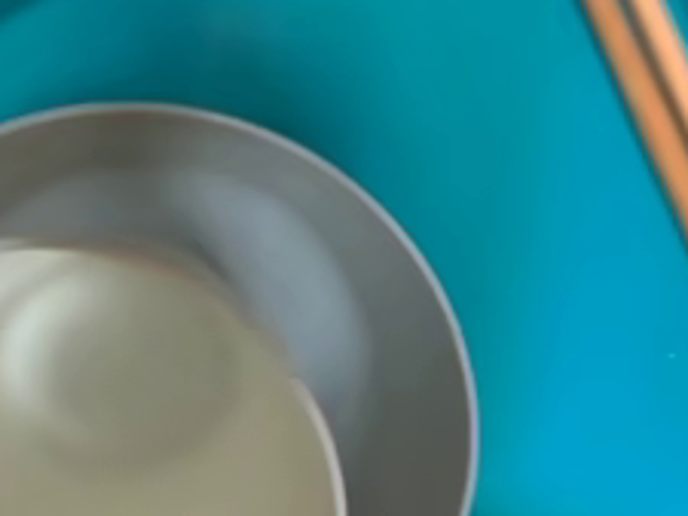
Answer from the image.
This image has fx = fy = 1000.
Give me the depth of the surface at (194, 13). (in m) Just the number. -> 0.208
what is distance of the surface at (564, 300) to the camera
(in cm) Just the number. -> 22.7
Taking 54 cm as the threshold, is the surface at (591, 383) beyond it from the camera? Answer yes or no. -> no
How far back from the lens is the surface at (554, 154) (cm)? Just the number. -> 22.2
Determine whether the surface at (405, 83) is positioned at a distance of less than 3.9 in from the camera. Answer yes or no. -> no
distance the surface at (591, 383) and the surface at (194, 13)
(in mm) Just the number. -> 121
